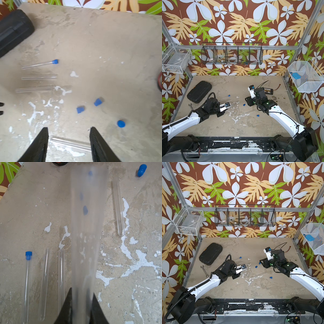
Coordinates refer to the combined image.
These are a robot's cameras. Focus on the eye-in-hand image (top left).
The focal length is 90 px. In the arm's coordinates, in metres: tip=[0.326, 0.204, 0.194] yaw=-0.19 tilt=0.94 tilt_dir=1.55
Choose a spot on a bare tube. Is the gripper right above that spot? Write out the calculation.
Bare tube: pixel (71, 144)
Going straight down, the gripper lands at: (83, 130)
Error right in the image ≈ -0.036 m
Error up in the image ≈ -0.033 m
Image right, in the arm's axes = (cos(yaw), sin(yaw)) = (cos(-0.19), sin(-0.19)) = (0.982, -0.189)
Image up, in the arm's axes = (-sin(yaw), cos(yaw)) = (0.189, 0.982)
Move = error right * image right + error up * image up = -0.036 * (0.982, -0.189) + (-0.033) * (0.189, 0.982) = (-0.042, -0.026) m
Target = tip + move = (0.326, 0.204) + (-0.042, -0.026) = (0.284, 0.178) m
Length of the move = sqrt((-0.042)^2 + (-0.026)^2) = 0.049 m
Lined up (within 0.02 m)? 0.049 >= 0.02, so no
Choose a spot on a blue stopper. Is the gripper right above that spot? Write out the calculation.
Blue stopper: pixel (55, 61)
Going straight down, the gripper lands at: (83, 130)
Error right in the image ≈ -0.090 m
Error up in the image ≈ 0.218 m
Image right, in the arm's axes = (cos(yaw), sin(yaw)) = (cos(-0.19), sin(-0.19)) = (0.982, -0.189)
Image up, in the arm's axes = (-sin(yaw), cos(yaw)) = (0.189, 0.982)
Move = error right * image right + error up * image up = -0.090 * (0.982, -0.189) + 0.218 * (0.189, 0.982) = (-0.047, 0.231) m
Target = tip + move = (0.326, 0.204) + (-0.047, 0.231) = (0.279, 0.435) m
Length of the move = sqrt((-0.047)^2 + 0.231^2) = 0.236 m
Lined up (within 0.02 m)? 0.236 >= 0.02, so no
